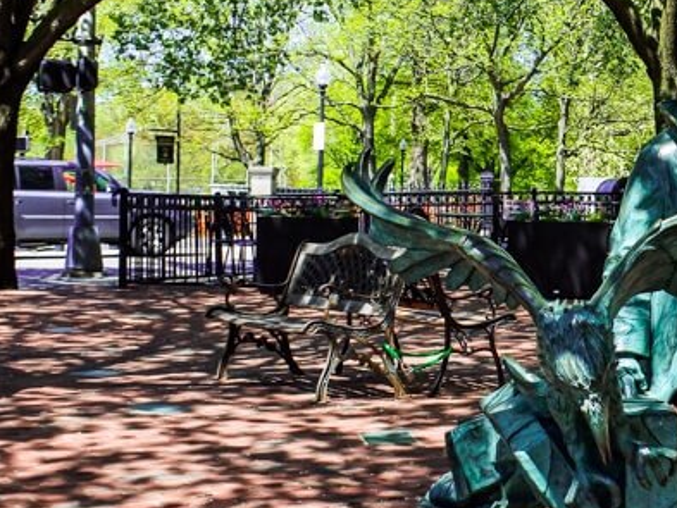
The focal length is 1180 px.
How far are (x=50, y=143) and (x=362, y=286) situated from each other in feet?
99.4

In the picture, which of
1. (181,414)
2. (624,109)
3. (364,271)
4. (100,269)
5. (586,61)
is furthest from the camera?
(624,109)

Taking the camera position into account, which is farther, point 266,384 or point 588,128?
point 588,128

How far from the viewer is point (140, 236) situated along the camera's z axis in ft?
53.5

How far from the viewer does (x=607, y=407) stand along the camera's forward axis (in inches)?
138

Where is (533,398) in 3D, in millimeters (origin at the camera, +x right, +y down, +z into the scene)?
(648, 480, 3916)

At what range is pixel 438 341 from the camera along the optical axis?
447 inches

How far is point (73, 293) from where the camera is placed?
1512cm

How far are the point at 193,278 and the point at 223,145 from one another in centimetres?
6091

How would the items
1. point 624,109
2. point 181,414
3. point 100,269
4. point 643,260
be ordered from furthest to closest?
point 624,109
point 100,269
point 181,414
point 643,260

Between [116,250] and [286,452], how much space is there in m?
19.8

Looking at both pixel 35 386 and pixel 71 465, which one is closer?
pixel 71 465

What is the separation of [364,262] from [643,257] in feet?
25.4

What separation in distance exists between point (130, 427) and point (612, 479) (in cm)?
415

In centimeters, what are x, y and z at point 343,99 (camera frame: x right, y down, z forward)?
(23, -693, 5241)

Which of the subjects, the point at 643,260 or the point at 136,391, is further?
the point at 136,391

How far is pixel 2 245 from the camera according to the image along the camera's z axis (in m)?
15.0

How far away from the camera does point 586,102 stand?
4529 cm

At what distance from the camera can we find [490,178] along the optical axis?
29859 mm

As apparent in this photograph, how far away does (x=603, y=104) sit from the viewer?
4505cm

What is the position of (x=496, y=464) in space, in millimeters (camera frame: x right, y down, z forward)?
(565, 744, 4216)

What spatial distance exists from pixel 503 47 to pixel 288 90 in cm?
1603

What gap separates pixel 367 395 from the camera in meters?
8.44
